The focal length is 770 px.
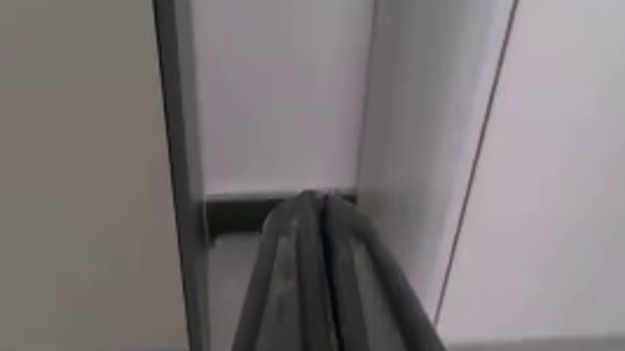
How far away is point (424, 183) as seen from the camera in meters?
0.501

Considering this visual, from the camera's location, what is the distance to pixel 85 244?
452 millimetres

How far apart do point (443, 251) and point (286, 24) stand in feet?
0.816

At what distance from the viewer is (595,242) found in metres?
0.503

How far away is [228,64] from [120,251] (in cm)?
24.7

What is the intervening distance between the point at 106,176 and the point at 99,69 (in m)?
0.067

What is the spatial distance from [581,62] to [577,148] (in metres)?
0.057

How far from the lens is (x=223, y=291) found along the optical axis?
0.742m

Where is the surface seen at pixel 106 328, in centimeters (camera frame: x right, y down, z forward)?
(-13.9, 10.3, 49.8)

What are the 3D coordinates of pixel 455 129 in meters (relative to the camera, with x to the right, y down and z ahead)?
(0.080, -0.025, 0.448)

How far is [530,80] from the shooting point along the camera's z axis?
42.1 cm

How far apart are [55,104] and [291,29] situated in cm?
28.9

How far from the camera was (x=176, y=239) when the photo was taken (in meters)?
0.459

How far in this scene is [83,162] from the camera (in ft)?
1.362

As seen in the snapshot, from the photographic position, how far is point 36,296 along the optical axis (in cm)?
47.2

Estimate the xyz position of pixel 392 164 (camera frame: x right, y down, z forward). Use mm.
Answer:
(59, -7, 591)

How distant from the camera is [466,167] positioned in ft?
1.494

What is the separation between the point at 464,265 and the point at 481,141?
98mm
